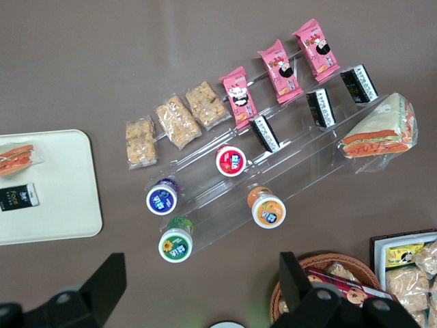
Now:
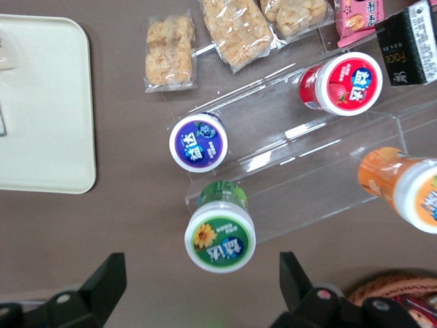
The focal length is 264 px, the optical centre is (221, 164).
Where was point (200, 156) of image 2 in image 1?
[163, 207]
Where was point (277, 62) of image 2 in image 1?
[206, 138]
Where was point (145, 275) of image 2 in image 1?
[142, 285]
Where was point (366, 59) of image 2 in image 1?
[235, 150]
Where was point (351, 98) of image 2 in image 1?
[232, 168]
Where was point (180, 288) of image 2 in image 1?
[168, 291]
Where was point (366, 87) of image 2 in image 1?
[238, 162]
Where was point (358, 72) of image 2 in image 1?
[232, 156]
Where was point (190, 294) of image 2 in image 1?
[175, 294]
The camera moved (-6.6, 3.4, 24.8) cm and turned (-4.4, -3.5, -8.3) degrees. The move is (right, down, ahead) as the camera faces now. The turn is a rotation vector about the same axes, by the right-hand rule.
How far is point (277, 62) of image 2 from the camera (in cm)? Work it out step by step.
Same point in image 1: (206, 138)
Lens distortion: small
Without the rotation = (206, 138) rotated by (4.4, 3.5, 8.3) degrees = (227, 117)
Shift in y = 117 - 62 = 55 px
Pixels from centre = 117 - 164 = -47 px
Depth = (focal length * move down - pixels from centre * move ahead) / shift = (264 * 3.4 - (-47) * 24.8) / 55 = (897.6 - (-1165.6)) / 55 = 2063.2 / 55 = 37.5 cm
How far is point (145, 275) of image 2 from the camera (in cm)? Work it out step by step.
Same point in image 1: (142, 285)
Lens distortion: small
Without the rotation = (142, 285) rotated by (4.4, 3.5, 8.3) degrees = (147, 249)
Shift in y = 249 - 275 = -26 px
Pixels from centre = 249 - 164 = 85 px
Depth = (focal length * move down - pixels from centre * move ahead) / shift = (264 * 3.4 - 85 * 24.8) / (-26) = (897.6 - 2108) / (-26) = -1210.4 / (-26) = 46.6 cm
